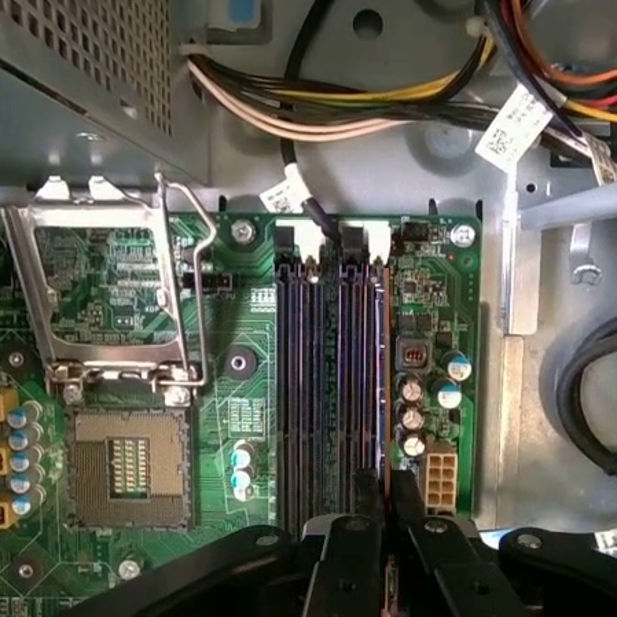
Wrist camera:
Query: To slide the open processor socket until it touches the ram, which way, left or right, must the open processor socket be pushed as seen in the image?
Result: right
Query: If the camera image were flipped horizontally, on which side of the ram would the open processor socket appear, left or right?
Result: right
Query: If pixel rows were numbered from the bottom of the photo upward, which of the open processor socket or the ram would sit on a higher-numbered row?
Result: the ram
